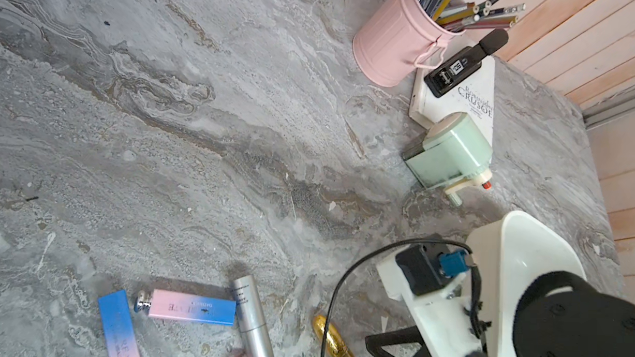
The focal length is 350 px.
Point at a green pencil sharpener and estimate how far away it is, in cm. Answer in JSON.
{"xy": [448, 157], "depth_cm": 40.3}
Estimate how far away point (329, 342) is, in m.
0.336
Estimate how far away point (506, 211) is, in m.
0.518
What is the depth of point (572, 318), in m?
0.171
